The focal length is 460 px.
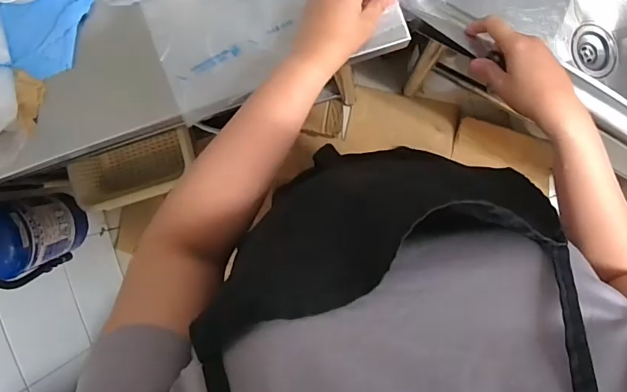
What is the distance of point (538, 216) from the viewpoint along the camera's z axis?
271 millimetres

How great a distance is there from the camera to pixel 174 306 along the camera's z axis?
12.43 inches

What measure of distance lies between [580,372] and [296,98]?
30.7cm

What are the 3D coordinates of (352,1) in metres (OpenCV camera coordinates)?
(0.035, -0.177, 0.393)

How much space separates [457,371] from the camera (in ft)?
0.694

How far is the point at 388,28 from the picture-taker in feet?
1.501

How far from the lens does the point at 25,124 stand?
0.503 meters

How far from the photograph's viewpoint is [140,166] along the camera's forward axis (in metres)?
1.141

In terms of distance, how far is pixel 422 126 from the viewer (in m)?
1.300

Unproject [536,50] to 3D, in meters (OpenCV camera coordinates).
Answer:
(0.200, -0.123, 0.361)

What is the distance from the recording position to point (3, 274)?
0.709m

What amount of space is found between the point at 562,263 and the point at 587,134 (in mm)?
175

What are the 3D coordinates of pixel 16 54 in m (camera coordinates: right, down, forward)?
(-0.403, -0.168, 0.502)

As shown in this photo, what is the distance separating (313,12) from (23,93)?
38.6 centimetres

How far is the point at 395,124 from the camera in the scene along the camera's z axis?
1.290 metres
